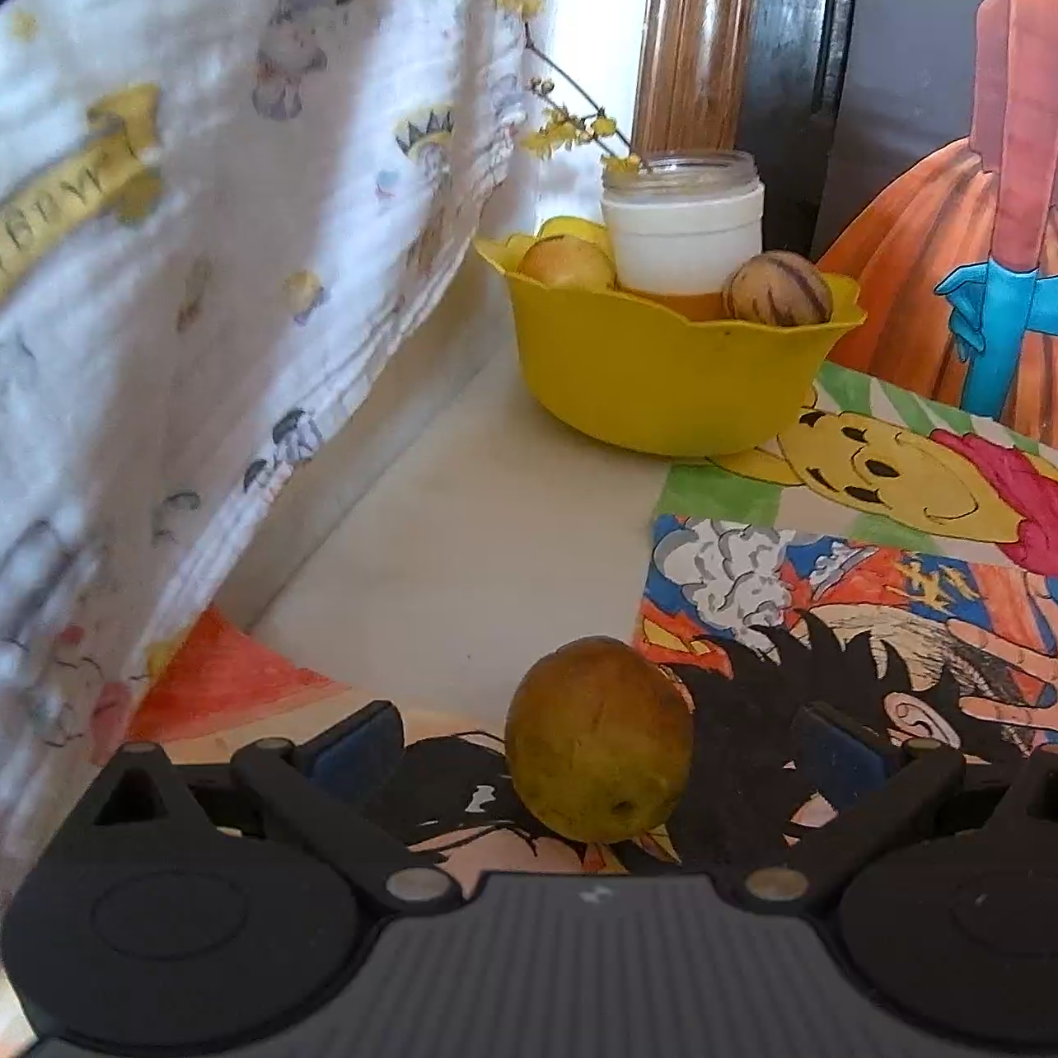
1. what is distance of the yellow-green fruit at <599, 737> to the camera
about 14 centimeters
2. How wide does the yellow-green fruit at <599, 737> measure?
about 5 centimeters
